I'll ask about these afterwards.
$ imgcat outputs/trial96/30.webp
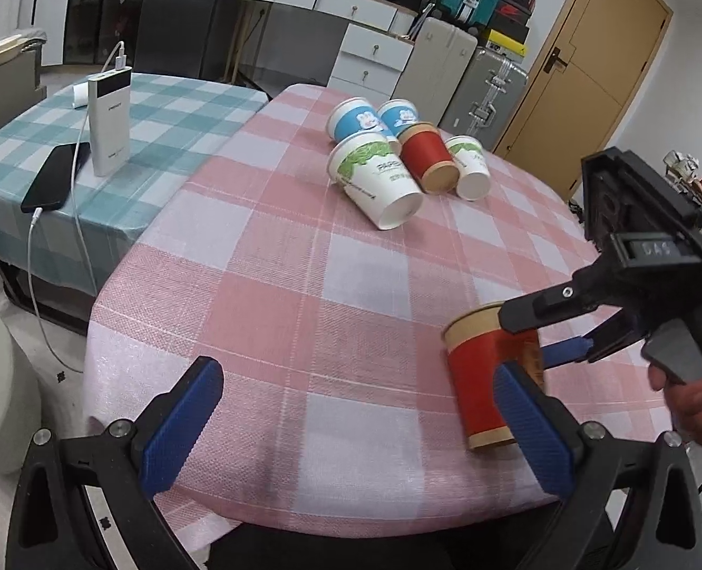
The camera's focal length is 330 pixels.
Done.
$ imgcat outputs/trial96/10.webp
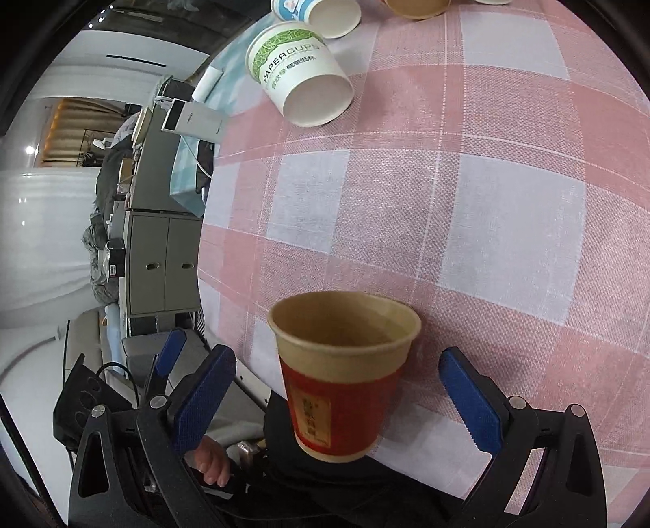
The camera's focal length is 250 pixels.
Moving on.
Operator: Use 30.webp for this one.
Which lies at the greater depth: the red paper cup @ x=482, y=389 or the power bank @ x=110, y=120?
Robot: the power bank
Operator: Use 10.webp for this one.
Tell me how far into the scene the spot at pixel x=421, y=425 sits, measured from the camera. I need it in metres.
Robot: 0.126 metres
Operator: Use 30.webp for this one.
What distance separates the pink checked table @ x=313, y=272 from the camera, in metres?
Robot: 0.255 metres
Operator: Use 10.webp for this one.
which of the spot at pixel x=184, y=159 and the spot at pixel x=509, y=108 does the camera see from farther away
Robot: the spot at pixel x=184, y=159
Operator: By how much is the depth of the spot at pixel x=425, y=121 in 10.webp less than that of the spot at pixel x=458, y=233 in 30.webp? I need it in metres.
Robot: 0.262 metres
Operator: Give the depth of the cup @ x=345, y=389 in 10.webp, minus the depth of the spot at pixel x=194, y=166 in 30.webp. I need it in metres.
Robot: -0.347 metres
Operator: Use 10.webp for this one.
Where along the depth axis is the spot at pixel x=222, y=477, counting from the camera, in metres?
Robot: 0.206 metres
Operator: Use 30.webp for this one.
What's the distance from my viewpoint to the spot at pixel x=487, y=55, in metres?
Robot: 1.305 metres
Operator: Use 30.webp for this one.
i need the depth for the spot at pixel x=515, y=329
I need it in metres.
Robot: 0.167 metres
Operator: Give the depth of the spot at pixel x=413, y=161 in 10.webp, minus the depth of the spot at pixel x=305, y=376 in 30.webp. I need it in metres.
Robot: -0.071 metres
